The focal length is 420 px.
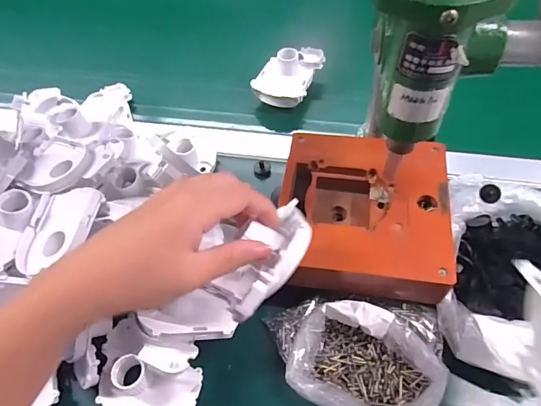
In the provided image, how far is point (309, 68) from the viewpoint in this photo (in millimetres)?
546

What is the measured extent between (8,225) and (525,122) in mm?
1137

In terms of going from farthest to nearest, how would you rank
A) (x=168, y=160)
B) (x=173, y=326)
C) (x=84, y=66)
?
(x=84, y=66), (x=168, y=160), (x=173, y=326)

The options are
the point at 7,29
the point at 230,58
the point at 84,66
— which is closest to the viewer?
the point at 7,29

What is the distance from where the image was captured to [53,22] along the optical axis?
1.336 metres

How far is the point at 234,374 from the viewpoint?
373 millimetres

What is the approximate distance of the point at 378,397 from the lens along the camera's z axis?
0.346 metres

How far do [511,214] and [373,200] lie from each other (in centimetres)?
15.1

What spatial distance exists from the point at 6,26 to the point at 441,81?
141.4 centimetres

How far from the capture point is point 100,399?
1.158 ft

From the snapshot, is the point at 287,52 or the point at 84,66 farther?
the point at 84,66

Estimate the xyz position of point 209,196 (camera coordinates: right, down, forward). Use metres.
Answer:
(-0.035, -0.004, 0.246)

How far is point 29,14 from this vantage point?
4.193 ft

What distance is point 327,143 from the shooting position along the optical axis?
0.423 metres

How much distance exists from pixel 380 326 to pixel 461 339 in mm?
64

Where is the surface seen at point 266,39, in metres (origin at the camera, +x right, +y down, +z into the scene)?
(-0.014, -0.642, 1.662)

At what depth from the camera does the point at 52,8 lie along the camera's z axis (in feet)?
4.205

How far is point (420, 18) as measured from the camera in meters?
0.221

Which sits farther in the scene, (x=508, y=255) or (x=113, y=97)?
(x=113, y=97)

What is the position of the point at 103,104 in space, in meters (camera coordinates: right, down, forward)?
(-0.208, -0.123, 0.526)

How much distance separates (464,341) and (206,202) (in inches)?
9.75

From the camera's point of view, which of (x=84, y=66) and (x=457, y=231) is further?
(x=84, y=66)

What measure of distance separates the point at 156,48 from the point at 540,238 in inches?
57.29
